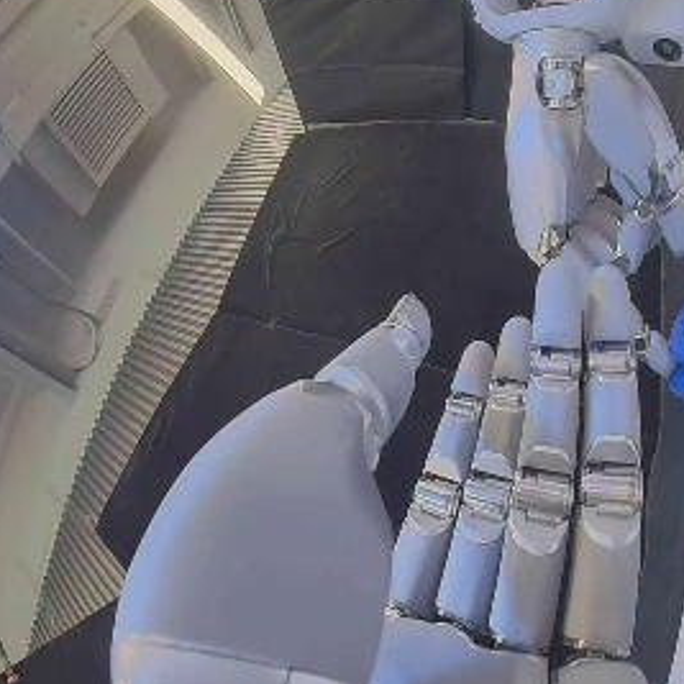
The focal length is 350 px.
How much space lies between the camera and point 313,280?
3.409 ft

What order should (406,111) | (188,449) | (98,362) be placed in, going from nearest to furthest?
1. (188,449)
2. (406,111)
3. (98,362)

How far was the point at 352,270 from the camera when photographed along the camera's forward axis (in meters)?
0.995

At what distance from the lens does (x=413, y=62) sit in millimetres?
1065

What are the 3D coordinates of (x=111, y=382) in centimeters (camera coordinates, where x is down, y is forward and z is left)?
(12.2, 149.4, 112.5)

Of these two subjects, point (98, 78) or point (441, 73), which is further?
point (98, 78)

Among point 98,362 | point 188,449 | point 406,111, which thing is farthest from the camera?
point 98,362

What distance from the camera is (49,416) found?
156.1 centimetres

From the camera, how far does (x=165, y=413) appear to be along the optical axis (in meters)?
1.104

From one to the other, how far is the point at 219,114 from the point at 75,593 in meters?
2.282

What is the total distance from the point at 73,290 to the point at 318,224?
5.633 feet

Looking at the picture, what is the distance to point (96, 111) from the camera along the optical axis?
1.766 metres

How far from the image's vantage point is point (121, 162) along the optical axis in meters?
2.082

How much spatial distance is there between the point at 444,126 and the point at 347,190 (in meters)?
0.387

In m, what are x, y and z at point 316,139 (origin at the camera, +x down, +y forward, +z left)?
(-0.657, 1.346, 0.108)

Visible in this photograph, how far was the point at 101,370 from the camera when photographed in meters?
1.594

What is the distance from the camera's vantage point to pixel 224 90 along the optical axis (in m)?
2.163

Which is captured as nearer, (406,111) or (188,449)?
(188,449)

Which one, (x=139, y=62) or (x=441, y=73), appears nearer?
(x=441, y=73)

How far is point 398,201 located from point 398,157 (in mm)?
176

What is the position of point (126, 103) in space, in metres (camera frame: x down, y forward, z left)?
(-1.300, 1.919, 1.406)

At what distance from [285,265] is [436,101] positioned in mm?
699

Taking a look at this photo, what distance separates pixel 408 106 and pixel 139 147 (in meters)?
1.914
